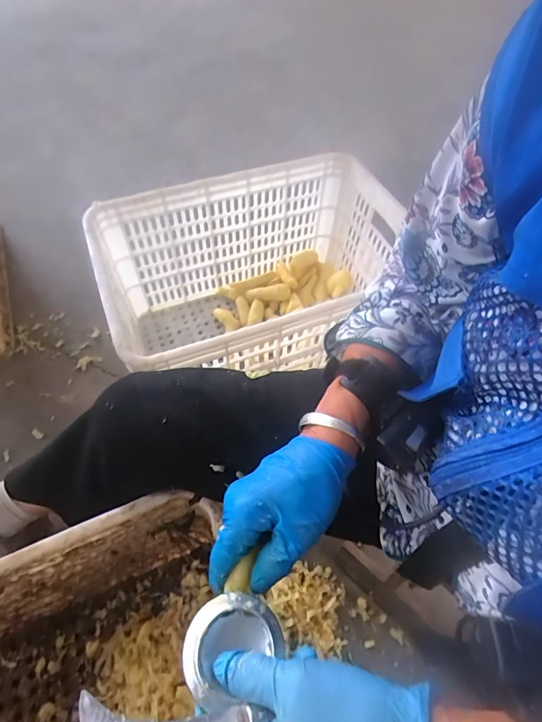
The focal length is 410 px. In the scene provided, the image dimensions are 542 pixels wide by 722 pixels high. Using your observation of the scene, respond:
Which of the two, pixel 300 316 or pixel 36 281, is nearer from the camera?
pixel 300 316

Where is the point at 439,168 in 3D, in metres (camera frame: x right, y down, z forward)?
(0.123, -0.140, 0.295)

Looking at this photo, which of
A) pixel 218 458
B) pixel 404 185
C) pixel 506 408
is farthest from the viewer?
pixel 404 185

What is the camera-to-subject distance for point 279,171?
0.787 meters

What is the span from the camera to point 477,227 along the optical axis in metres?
0.268

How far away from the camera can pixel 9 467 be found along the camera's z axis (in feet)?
2.357

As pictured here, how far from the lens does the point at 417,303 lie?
0.346m

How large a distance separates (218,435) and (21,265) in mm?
913

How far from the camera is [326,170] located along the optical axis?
2.683 feet

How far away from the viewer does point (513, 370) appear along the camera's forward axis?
0.761ft

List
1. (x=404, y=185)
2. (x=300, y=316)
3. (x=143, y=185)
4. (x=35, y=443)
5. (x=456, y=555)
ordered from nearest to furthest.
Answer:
(x=456, y=555), (x=300, y=316), (x=35, y=443), (x=404, y=185), (x=143, y=185)

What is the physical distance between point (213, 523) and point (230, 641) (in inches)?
6.46

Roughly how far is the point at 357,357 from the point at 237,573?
19.0cm

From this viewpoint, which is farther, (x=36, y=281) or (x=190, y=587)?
(x=36, y=281)

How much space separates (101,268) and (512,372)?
57.5cm

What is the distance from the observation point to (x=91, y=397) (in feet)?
2.573

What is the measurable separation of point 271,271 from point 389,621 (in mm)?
718

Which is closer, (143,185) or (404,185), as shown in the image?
(404,185)

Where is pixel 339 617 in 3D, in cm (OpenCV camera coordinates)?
(10.4, 38.7, 61.2)

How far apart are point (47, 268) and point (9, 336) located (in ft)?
0.847

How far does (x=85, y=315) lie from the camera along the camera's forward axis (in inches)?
35.44

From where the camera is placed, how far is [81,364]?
831 millimetres

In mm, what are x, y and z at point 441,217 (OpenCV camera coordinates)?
(123, -103, 292)
